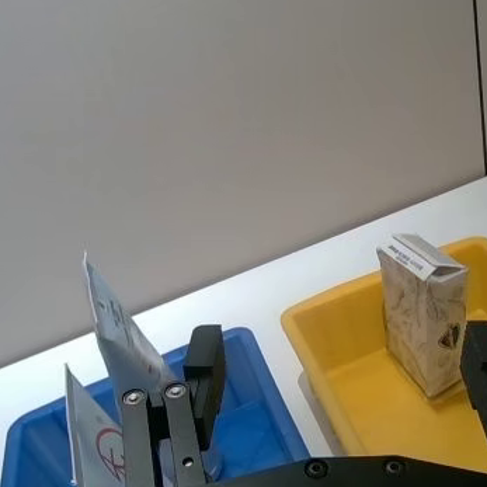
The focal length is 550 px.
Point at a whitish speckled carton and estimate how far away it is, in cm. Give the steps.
Position in the image: (425, 310)
Endpoints: (418, 236), (437, 395)
Size in pixels = √((437 - 418)² + (395 - 236)²) = 160 px
True size ≈ 12.2 cm
Distance = focal length × true size / size in pixels = 550 × 12.2 / 160 = 41.9 cm
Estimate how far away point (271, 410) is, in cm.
36.3
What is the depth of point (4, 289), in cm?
51.8
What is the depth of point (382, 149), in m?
0.638
